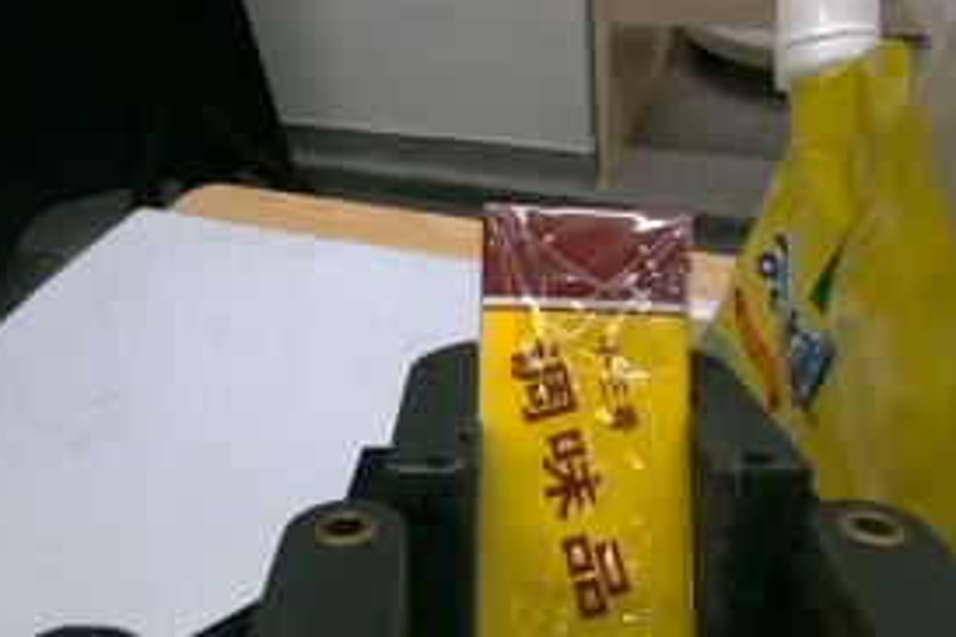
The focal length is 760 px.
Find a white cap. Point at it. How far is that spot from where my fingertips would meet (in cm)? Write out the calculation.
Where the fingertips would meet: at (555, 400), depth ≈ 11.2 cm
White cap: at (828, 33), depth ≈ 14.9 cm
Forward = object depth - fingertip depth = 14.9 - 11.2 = 3.7 cm
Right of the fingertips ≈ 5.7 cm
Down from the fingertips ≈ -7.0 cm
Distance = sqrt(forward^2 + right^2 + down^2) = sqrt(3.7^2 + 5.7^2 + (-7.0)^2) = 9.8 cm
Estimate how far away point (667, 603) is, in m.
0.09
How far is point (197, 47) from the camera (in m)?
1.32
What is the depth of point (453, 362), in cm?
10.6
